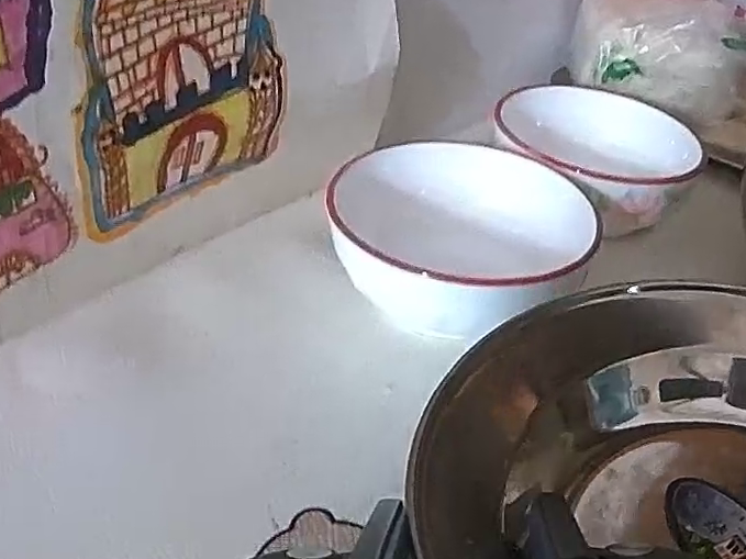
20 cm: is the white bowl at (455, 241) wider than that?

No.

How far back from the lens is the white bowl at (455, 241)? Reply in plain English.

The estimated depth of the white bowl at (455, 241) from the camera is 29.5 cm.

